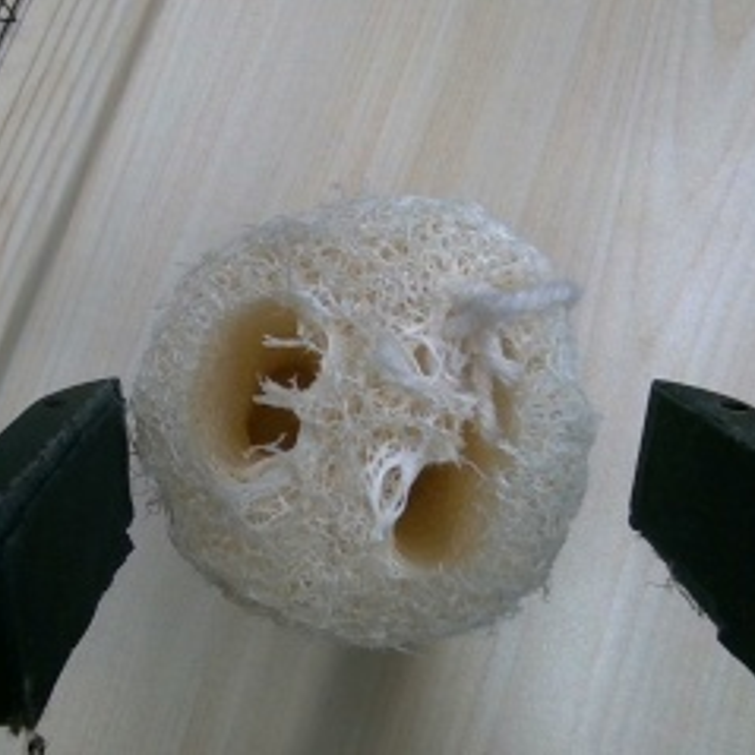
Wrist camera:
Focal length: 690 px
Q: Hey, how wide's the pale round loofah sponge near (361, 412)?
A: I'd say 5.8 centimeters.
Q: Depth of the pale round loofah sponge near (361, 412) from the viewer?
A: 8.9 centimeters or so.
